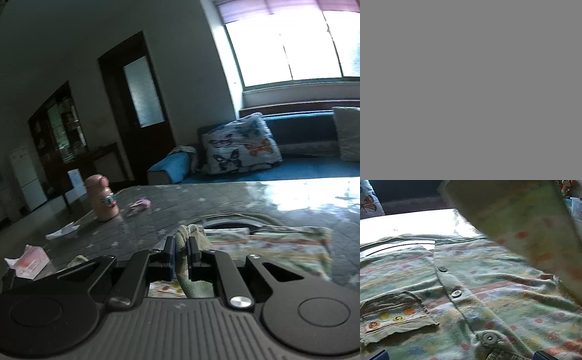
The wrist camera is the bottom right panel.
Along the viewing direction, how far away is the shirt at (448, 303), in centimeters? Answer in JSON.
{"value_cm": 25.8}
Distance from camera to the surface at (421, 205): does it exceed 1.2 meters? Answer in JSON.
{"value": true}
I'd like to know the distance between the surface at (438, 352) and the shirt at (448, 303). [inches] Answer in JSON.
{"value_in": 3.0}
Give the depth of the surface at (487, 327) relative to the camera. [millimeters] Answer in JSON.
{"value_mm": 211}
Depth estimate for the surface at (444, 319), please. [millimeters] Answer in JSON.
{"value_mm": 229}
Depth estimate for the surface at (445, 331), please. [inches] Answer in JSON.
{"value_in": 8.4}
